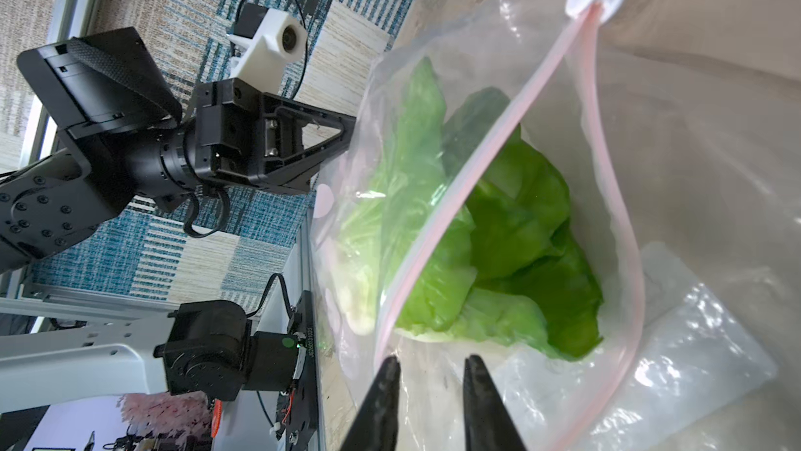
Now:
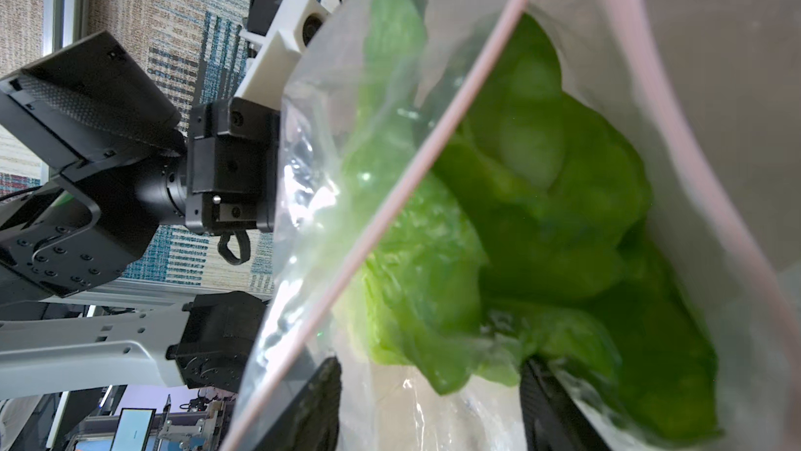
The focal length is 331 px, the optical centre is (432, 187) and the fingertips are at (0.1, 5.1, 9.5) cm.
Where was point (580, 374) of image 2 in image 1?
[523, 328]
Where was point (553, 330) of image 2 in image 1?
[508, 307]
